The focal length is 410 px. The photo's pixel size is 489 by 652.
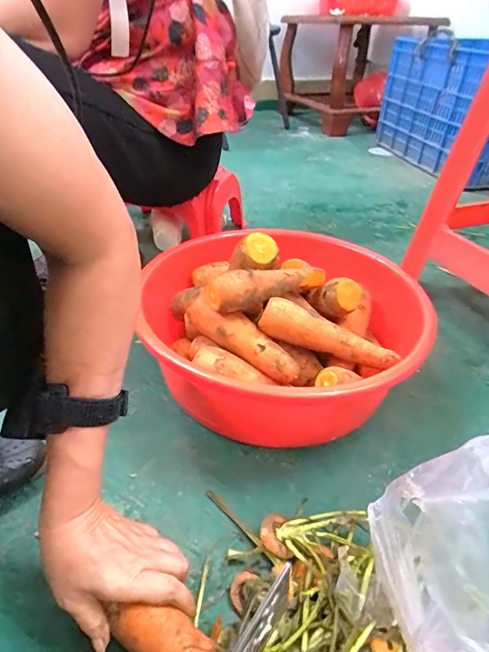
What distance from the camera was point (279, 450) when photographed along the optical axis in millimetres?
495

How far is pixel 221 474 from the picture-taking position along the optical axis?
1.550ft

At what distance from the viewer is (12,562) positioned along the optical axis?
15.37 inches

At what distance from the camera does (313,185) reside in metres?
1.28

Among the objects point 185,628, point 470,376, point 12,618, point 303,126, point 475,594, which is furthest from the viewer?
point 303,126

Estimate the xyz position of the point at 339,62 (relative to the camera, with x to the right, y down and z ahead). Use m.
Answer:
(0.410, -1.144, 1.781)

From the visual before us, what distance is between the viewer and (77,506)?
12.03 inches

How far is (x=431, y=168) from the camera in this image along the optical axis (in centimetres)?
138.4

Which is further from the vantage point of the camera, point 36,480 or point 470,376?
point 470,376

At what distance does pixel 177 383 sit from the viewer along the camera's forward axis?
483 millimetres

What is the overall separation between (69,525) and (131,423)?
0.22 m

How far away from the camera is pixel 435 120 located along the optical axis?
1.35m

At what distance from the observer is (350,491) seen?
17.97 inches

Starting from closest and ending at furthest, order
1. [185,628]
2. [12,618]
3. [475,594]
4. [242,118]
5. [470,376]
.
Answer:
[475,594]
[185,628]
[12,618]
[470,376]
[242,118]

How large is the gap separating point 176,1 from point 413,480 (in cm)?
70.4

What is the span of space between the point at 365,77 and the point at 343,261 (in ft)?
6.12

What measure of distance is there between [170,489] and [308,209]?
873 millimetres

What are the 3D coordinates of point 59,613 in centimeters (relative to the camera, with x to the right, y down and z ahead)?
(-16.2, 25.1, 35.8)

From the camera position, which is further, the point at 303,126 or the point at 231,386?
the point at 303,126

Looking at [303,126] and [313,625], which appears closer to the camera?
[313,625]

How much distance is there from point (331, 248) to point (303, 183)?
70.7 centimetres

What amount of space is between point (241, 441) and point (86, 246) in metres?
0.32

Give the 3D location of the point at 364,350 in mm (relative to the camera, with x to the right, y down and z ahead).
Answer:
(141, 29, 480)
